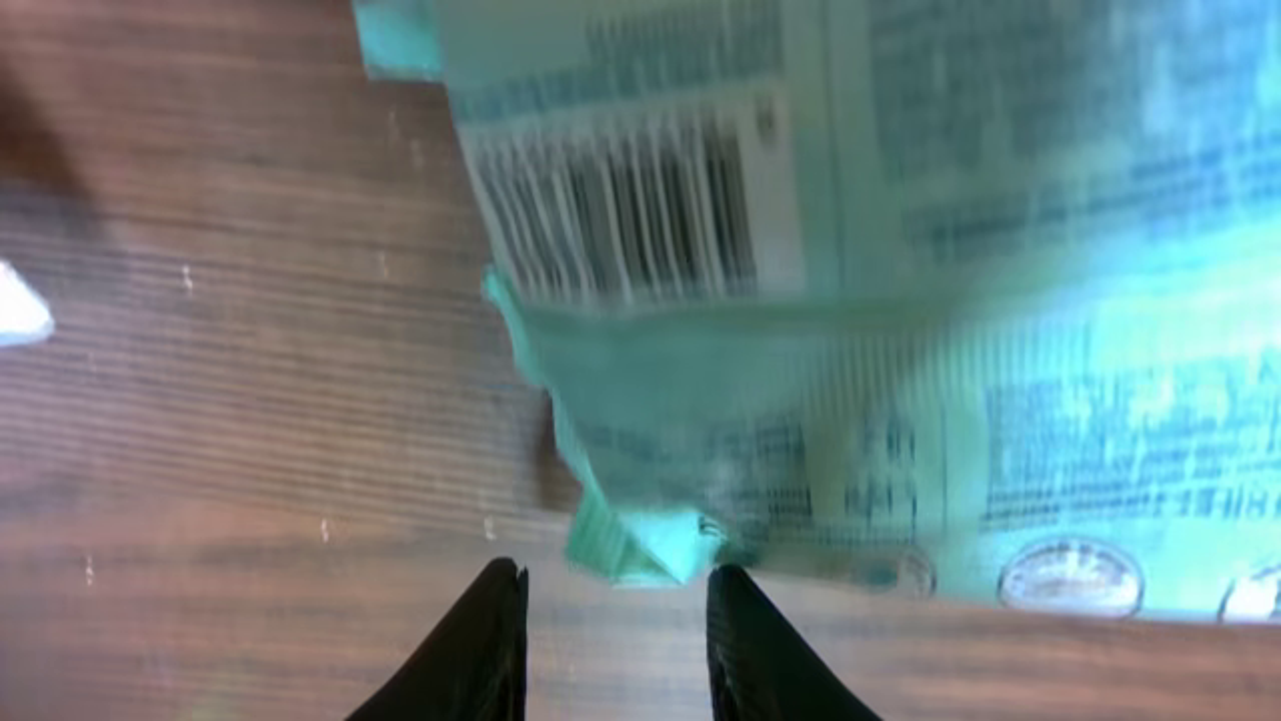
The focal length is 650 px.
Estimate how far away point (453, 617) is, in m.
0.074
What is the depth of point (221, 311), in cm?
9.6
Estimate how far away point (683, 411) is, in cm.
6.4
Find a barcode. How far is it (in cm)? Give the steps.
Pixel: (621, 229)
Opposite edges: (608, 134), (624, 304)
Size in pixels = sqrt((624 - 608)^2 + (304 - 134)^2) = 171 px
True size: about 1.5 cm
Depth = focal length * true size / size in pixels = 650 * 1.5 / 171 = 5.7 cm
